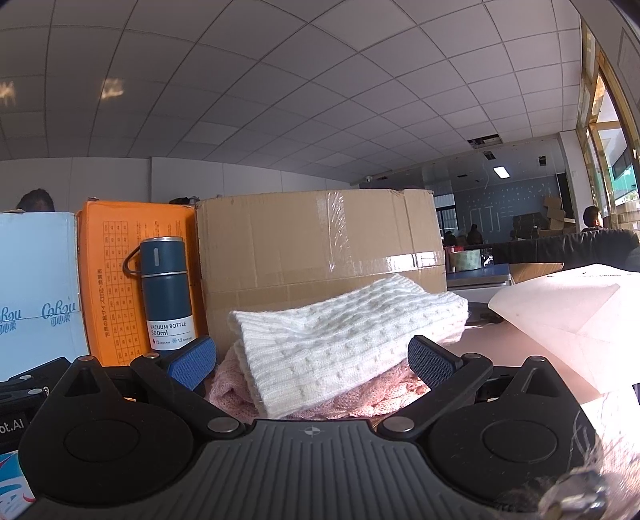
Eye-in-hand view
(1) Please report how much more distance separates the camera from the surface at 501,60 than from the surface at 404,268. Answer in a sentence.
Solution: The depth gap between the surface at 404,268 and the farther surface at 501,60 is 135 cm.
(2) Next, the distance between the folded white knit garment @ 340,344 and the pink knit garment @ 360,400. Answer in a sentence.
Solution: A straight line from the folded white knit garment @ 340,344 to the pink knit garment @ 360,400 would be 5 cm long.
(3) How far away from the viewer does the pink knit garment @ 360,400 sit? Answer in a sentence.
Solution: From the lens, the pink knit garment @ 360,400 is about 22 cm away.
(4) What depth would a depth sensor at the camera report for the folded white knit garment @ 340,344? Answer in a sentence.
Solution: From the lens, the folded white knit garment @ 340,344 is about 23 cm away.
